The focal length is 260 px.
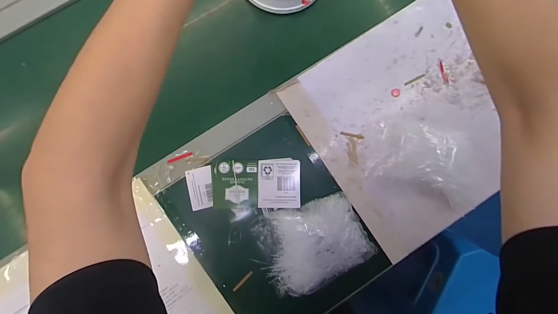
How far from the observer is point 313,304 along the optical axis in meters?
0.41

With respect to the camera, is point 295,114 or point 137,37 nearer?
point 137,37

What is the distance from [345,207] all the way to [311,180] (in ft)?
0.23

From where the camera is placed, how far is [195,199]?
1.317 feet

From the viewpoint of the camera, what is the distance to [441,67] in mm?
445

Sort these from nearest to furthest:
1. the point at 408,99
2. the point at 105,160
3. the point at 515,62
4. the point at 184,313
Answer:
the point at 105,160 < the point at 515,62 < the point at 184,313 < the point at 408,99

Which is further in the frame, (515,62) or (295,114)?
(295,114)

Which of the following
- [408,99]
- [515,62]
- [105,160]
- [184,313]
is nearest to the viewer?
[105,160]

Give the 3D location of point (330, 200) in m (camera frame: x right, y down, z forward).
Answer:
(0.077, 0.065, 0.388)

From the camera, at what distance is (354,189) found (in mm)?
422

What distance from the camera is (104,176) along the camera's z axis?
0.600 ft

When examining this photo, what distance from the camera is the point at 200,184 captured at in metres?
0.40

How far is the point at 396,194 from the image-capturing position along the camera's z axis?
41.1 centimetres

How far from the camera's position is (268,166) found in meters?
0.40

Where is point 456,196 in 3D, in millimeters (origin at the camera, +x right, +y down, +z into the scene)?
(268, 60, 396)

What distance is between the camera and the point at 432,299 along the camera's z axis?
0.66 m

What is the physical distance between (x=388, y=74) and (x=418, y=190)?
196 millimetres

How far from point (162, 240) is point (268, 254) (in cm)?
16.3

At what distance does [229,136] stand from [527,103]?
350 millimetres

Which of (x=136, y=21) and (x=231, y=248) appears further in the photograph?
(x=231, y=248)

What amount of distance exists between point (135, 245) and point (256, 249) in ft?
0.75

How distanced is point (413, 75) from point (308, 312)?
420 mm

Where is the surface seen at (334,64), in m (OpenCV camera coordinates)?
(0.092, -0.154, 0.436)
